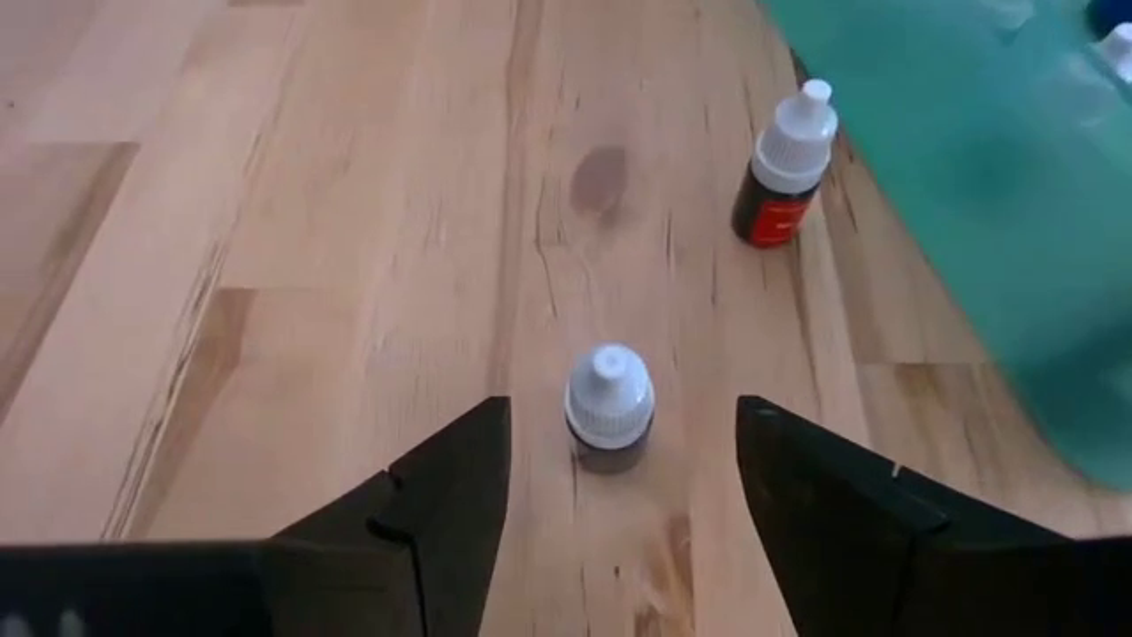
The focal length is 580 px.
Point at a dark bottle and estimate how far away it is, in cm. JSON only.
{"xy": [609, 406], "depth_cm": 10.4}
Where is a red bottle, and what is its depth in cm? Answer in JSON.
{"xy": [780, 172], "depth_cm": 14.0}
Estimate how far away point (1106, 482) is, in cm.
12.8
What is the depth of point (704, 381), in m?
0.147
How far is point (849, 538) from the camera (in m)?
0.069
